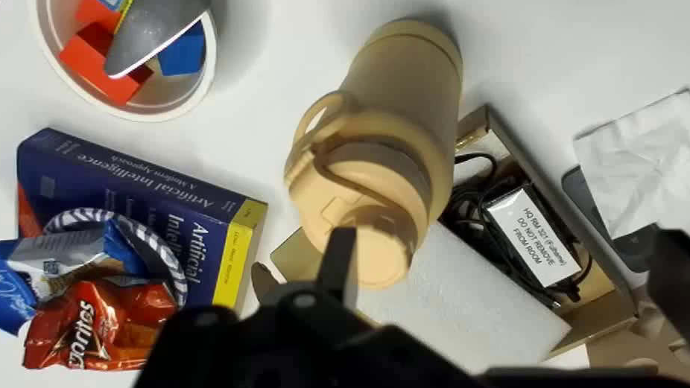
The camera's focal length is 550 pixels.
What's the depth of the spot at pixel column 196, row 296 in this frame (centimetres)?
It's 61.9 cm away.
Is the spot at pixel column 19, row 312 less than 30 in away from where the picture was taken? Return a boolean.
True
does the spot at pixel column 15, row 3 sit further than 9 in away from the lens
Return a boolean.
True
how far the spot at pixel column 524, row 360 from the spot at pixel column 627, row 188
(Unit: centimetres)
It's about 20.5 cm.
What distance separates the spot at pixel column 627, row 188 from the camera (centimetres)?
47.9 cm from the camera.
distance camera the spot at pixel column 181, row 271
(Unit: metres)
0.565 m.
